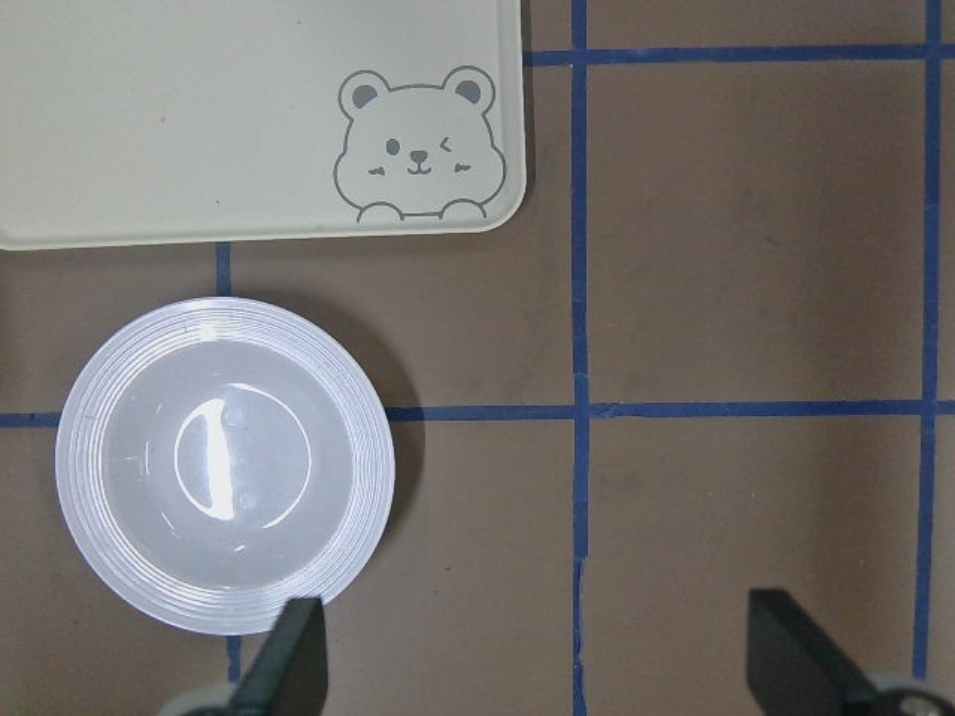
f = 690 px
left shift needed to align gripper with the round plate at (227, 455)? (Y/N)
Y

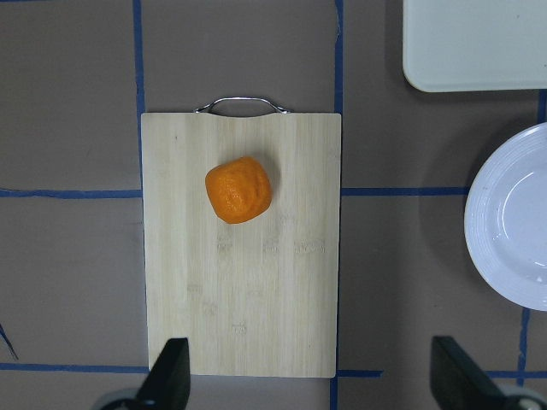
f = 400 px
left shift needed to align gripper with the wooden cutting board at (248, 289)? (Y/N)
Y

